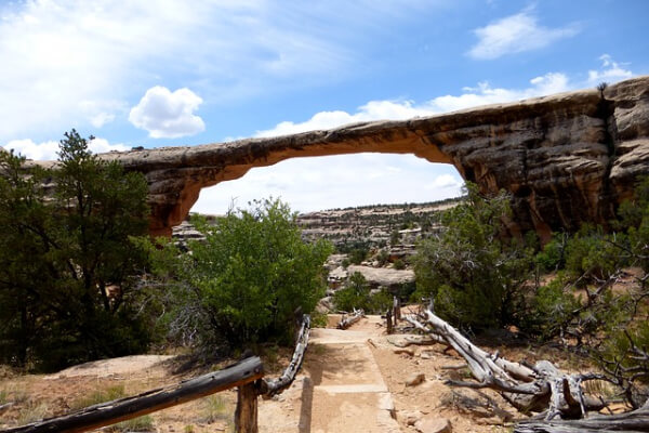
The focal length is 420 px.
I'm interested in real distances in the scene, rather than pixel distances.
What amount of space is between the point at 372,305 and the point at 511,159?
8.64 m

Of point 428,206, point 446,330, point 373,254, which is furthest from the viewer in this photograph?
point 428,206

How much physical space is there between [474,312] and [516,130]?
967cm

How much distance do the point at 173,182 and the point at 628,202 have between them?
16.8 m

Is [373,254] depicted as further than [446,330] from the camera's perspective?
Yes

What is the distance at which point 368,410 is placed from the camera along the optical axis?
4742mm

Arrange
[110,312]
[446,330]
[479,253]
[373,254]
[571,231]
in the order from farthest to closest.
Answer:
1. [373,254]
2. [571,231]
3. [110,312]
4. [479,253]
5. [446,330]

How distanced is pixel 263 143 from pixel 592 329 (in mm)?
13300

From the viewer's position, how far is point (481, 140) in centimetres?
1553

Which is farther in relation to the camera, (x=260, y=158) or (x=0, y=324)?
(x=260, y=158)

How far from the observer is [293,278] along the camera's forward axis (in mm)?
7215

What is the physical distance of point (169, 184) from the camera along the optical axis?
1806 cm

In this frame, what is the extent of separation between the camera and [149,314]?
10.3m

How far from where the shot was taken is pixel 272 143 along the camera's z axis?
1709 centimetres

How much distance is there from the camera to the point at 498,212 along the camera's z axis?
8.98 m

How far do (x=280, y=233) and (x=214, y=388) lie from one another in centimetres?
449

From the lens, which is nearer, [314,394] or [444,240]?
[314,394]

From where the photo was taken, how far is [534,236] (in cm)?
1474

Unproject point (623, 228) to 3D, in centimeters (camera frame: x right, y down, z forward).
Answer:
(994, 41, 1402)

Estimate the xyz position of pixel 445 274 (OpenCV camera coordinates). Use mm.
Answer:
(2478, 1189, 8672)

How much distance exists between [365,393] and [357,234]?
5007 centimetres

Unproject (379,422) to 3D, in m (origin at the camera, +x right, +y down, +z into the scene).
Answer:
(0.57, 2.13, 4.37)

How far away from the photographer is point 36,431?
2.24 m
